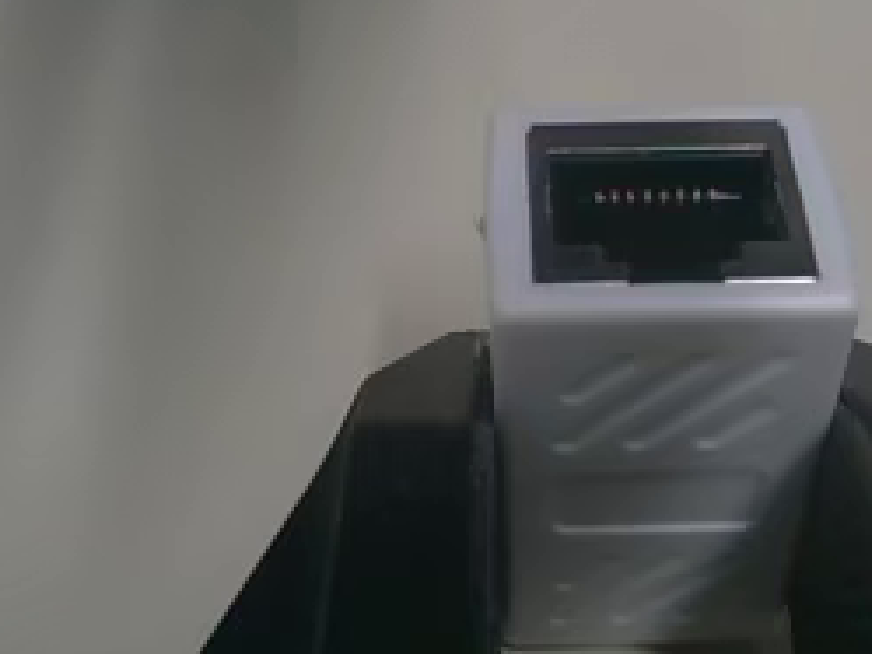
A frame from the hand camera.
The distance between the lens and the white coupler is 77 mm.
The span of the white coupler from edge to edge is 20 mm.
